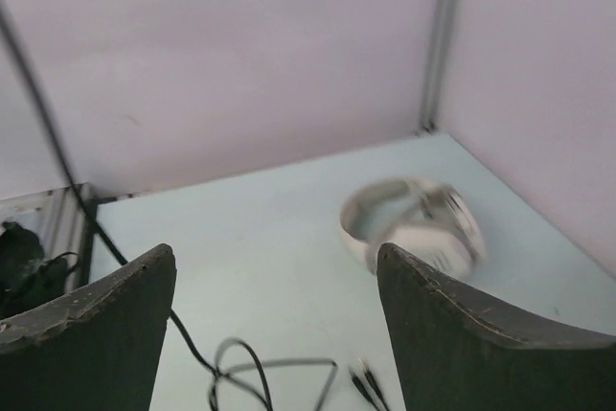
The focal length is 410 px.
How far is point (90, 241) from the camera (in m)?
0.690
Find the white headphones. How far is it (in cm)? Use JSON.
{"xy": [435, 229], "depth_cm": 50.7}
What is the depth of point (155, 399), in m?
0.473
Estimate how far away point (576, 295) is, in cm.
53.1
